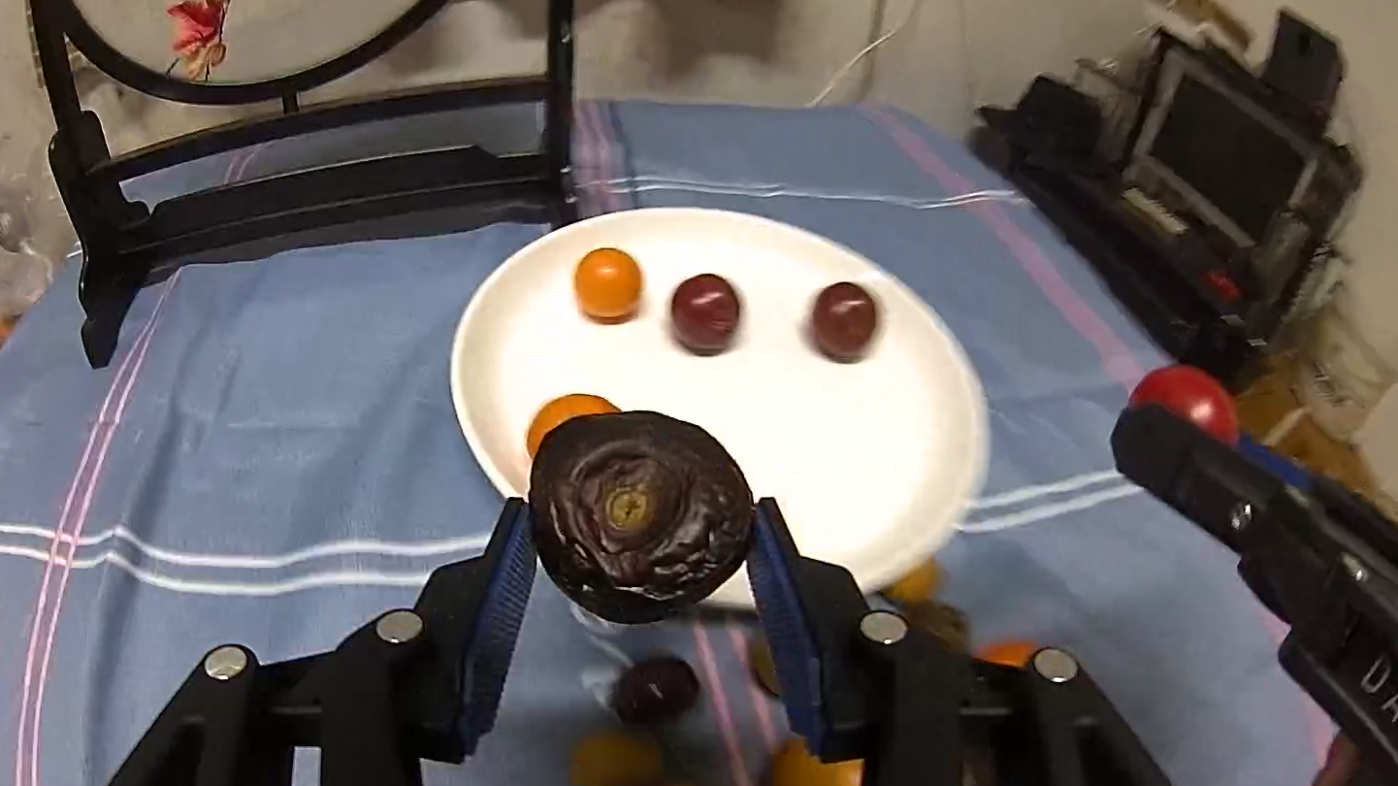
Horizontal move in the image needed to bring the blue striped cloth at (267, 472) to the dark wrinkly fruit at (644, 510): right.
The white plate at (870, 454), when compared with the dark wrinkly fruit at (644, 510) in the photo, sits on the right.
Pushing the blue striped cloth at (267, 472) to the dark wrinkly fruit at (644, 510) moves it, in depth from the camera, closer
